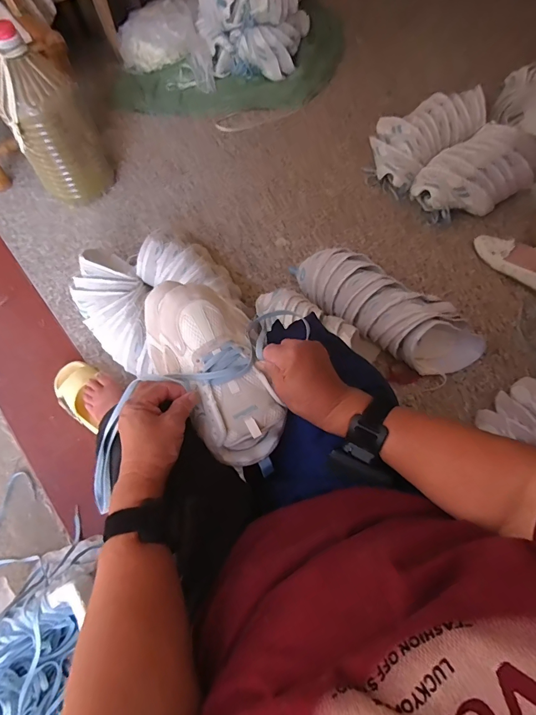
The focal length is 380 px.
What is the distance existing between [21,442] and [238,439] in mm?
679

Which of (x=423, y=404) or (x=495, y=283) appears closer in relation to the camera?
(x=423, y=404)

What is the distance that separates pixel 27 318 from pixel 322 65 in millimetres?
1339

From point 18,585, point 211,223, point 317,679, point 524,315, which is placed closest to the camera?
point 317,679

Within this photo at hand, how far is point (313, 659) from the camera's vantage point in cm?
24.0

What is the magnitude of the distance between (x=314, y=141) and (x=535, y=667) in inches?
54.76

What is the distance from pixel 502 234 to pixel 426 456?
1.07 meters

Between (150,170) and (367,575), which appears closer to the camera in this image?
(367,575)

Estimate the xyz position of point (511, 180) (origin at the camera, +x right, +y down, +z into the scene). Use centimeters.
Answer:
(70.8, -51.4, 111.2)

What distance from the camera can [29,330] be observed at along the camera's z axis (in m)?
0.96

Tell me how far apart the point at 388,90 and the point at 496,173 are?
0.53 m

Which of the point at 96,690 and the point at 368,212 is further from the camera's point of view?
the point at 368,212

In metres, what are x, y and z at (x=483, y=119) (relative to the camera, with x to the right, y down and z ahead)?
(0.650, -0.719, 1.153)

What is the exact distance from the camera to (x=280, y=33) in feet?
4.25

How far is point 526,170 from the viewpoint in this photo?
1.11 meters

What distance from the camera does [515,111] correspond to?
121.1 cm

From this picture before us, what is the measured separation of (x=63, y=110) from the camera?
0.92m

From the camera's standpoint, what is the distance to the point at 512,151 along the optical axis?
1093 millimetres

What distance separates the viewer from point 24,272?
1.03m

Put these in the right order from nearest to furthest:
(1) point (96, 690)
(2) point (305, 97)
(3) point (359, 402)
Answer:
(1) point (96, 690)
(3) point (359, 402)
(2) point (305, 97)

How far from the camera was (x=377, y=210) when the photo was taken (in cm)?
115.6

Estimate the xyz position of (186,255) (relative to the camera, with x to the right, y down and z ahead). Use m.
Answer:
(-0.191, -0.237, 0.891)

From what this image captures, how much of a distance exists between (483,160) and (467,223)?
0.17 metres
